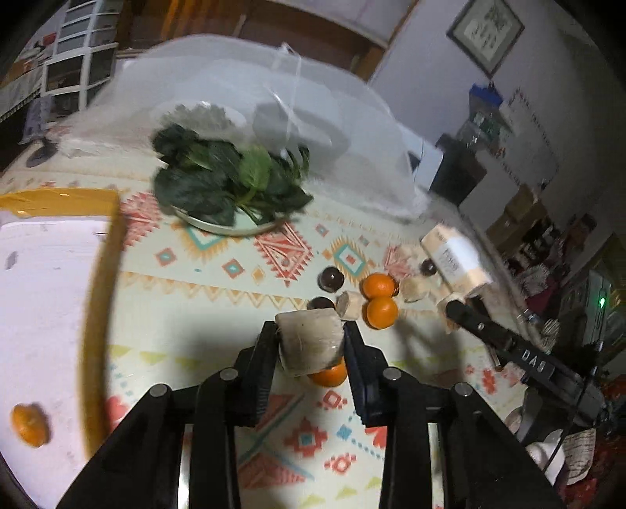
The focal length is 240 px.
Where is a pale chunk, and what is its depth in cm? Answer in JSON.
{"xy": [309, 341], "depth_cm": 11.3}
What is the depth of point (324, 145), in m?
0.336
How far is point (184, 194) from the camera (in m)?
0.195
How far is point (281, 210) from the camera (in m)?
0.258
